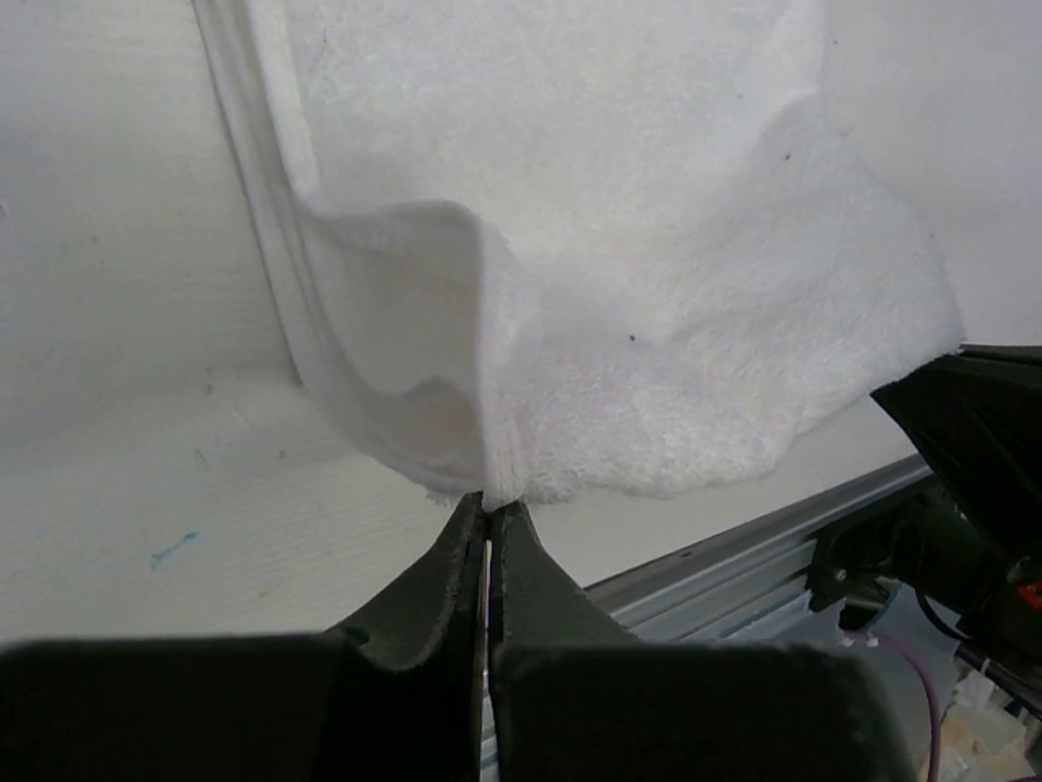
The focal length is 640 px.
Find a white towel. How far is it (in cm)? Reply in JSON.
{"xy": [580, 248], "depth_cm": 21.7}
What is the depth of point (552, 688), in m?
0.032
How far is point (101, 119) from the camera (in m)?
0.147
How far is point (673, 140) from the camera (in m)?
0.224
